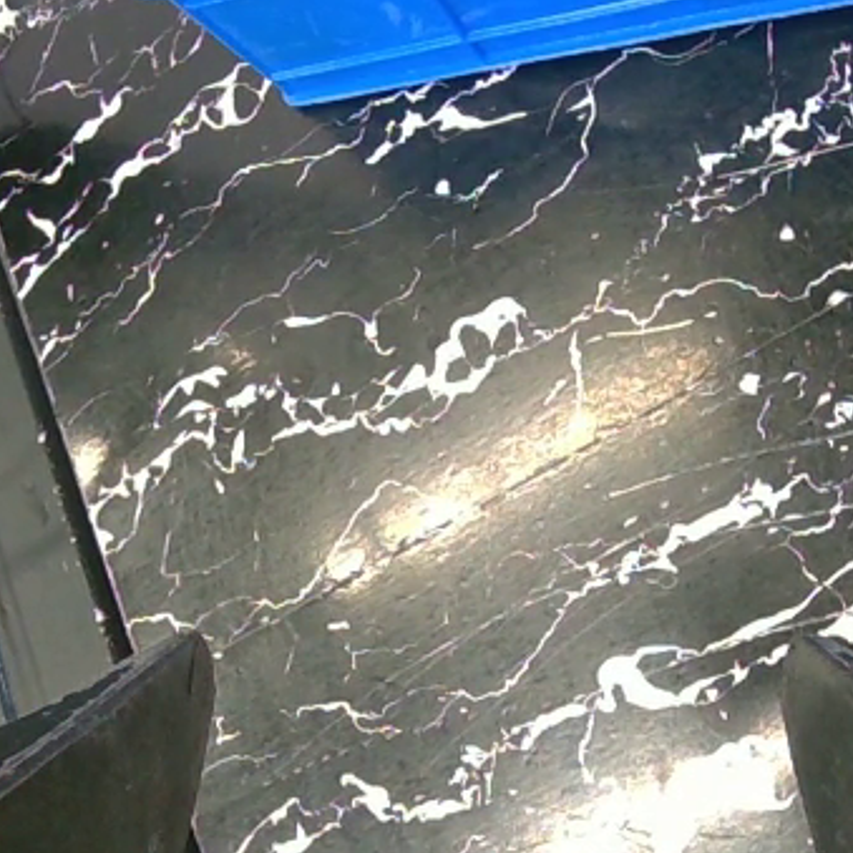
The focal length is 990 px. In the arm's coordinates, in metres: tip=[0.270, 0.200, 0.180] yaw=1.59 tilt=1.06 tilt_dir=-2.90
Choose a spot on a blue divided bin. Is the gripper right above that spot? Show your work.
Blue divided bin: at (348, 3)
Going straight down, the gripper lands at: (701, 665)
Offset right in the picture ≈ -0.094 m
Offset up in the picture ≈ 0.210 m
Picture right, in the arm's axes = (cos(yaw), sin(yaw)) = (cos(1.59), sin(1.59)) = (-0.019, 1.000)
Picture up, in the arm's axes = (-sin(yaw), cos(yaw)) = (-1.000, -0.019)
Move = offset right × picture right + offset up × picture up = -0.094 × (-0.019, 1.000) + 0.210 × (-1.000, -0.019) = (-0.208, -0.098) m
Goal = tip + move = (0.270, 0.200) + (-0.208, -0.098) = (0.062, 0.102) m
Distance to move = √((-0.208)² + (-0.098)²) = 0.230 m
Lined up (within 0.02 m)? 0.230 ≥ 0.02, so no
